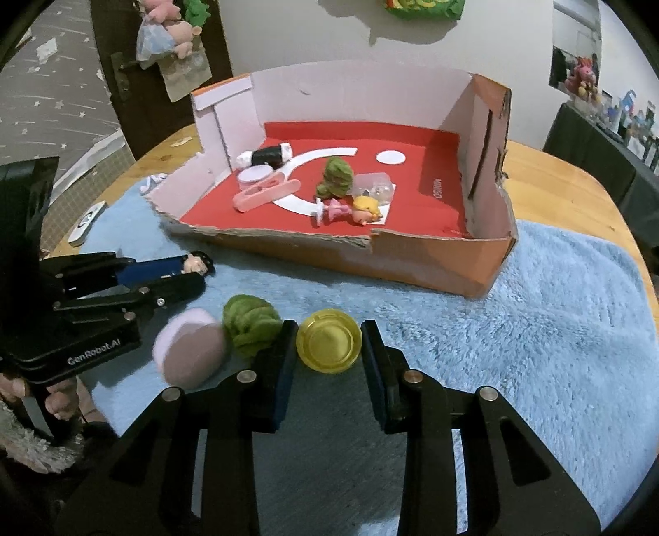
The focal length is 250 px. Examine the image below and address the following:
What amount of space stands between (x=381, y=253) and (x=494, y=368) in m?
0.095

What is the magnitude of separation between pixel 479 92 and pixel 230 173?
0.290 metres

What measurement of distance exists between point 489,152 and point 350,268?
147 mm

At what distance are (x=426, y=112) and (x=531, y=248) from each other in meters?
0.184

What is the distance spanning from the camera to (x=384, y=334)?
13.9 centimetres

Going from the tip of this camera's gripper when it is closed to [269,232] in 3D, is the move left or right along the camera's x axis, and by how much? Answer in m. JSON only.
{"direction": "left", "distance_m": 0.031}

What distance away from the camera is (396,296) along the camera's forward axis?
0.153m

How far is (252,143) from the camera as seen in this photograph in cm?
30.9

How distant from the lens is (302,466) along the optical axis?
9.6 centimetres

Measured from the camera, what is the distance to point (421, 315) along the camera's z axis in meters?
0.143

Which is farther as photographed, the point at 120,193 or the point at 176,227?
the point at 120,193

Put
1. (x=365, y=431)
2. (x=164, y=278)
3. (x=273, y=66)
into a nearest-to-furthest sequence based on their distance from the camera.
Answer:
(x=365, y=431) → (x=164, y=278) → (x=273, y=66)

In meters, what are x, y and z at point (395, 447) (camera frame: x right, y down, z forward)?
(0.034, 0.090, 0.098)

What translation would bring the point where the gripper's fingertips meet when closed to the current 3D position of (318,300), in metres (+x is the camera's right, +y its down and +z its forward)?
(-0.006, -0.013, 0.029)

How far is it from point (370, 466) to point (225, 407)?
8.2 centimetres

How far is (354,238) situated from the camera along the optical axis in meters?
0.113

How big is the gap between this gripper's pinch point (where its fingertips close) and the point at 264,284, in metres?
0.065

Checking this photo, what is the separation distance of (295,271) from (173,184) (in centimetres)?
15.9

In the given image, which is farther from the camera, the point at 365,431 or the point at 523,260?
the point at 523,260

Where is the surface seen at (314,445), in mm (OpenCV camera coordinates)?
(-6, 91, 103)

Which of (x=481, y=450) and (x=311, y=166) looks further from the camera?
(x=311, y=166)

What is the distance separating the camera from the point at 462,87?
0.641 feet

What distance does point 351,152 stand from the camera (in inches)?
11.04

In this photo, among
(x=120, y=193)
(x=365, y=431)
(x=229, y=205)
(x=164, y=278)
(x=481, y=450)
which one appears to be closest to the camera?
(x=481, y=450)

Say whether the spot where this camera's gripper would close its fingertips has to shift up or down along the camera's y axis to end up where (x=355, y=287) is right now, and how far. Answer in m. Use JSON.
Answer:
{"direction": "up", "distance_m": 0.021}

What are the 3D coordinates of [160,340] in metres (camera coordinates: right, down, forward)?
(-0.102, 0.047, 0.126)

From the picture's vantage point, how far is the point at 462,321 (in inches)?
5.29
